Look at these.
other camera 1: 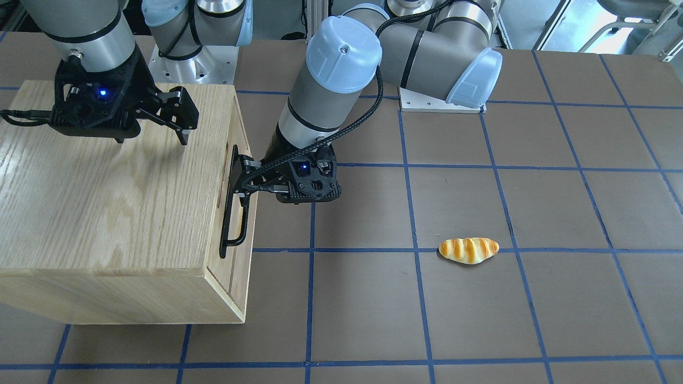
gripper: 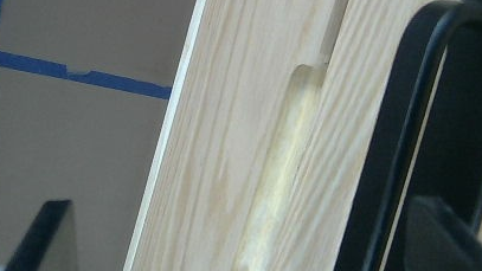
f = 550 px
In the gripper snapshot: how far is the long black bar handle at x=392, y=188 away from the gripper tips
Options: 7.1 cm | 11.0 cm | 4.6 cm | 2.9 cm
4.6 cm
